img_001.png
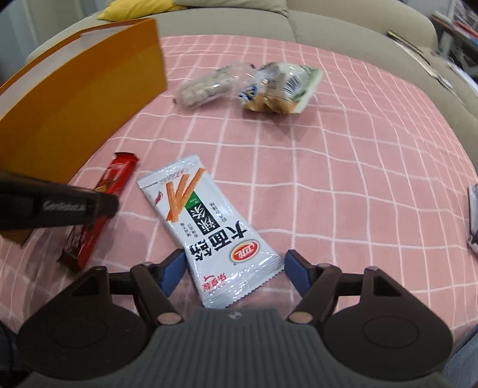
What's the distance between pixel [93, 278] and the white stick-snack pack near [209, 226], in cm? 9.9 cm
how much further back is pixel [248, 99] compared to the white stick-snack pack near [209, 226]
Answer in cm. 6.4 cm
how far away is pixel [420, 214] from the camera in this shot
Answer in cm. 18.5 cm
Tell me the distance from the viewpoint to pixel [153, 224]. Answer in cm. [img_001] 17.7 cm
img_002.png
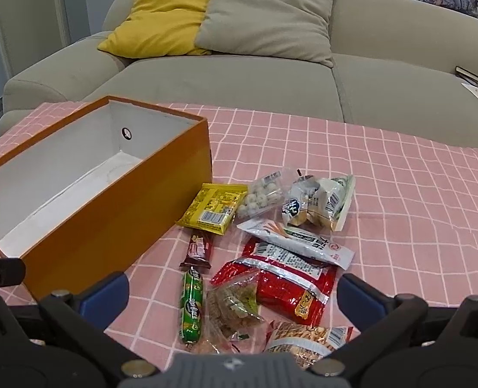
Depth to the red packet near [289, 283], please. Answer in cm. 31.7 cm
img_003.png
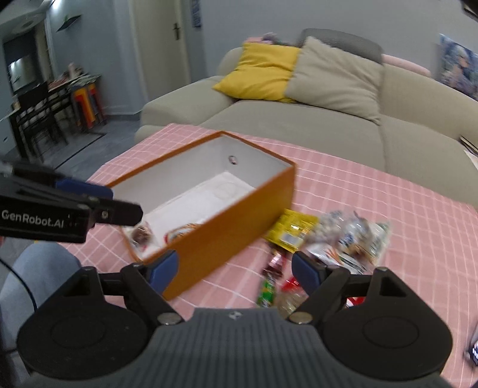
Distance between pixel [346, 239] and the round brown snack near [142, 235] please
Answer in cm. 36.0 cm
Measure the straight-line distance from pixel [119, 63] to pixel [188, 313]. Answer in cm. 240.0 cm
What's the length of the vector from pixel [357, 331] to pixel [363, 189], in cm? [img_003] 50.8 cm
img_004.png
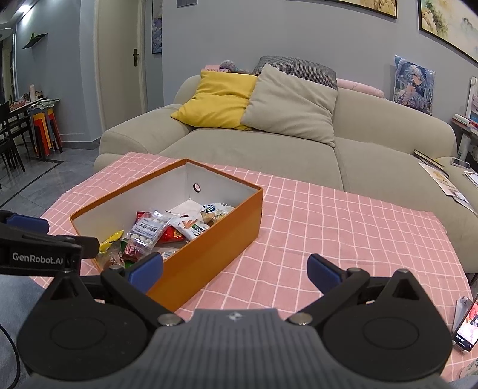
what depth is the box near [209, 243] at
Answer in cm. 30.8 cm
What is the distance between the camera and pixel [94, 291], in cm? 7.4 cm
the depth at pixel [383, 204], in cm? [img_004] 55.1 cm
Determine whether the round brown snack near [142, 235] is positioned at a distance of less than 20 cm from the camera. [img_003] no
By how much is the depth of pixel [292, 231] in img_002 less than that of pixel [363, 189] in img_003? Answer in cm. 8.9 cm
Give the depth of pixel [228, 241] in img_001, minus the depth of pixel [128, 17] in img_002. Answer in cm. -89.0 cm
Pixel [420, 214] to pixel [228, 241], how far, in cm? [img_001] 21.3 cm
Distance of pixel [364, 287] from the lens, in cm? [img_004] 7.4 cm
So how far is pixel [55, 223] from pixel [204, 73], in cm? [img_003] 296.0 cm
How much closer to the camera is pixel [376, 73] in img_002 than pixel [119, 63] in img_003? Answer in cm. 82.7 cm
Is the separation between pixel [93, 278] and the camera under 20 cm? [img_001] yes
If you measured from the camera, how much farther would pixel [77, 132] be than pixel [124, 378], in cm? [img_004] 186.7 cm
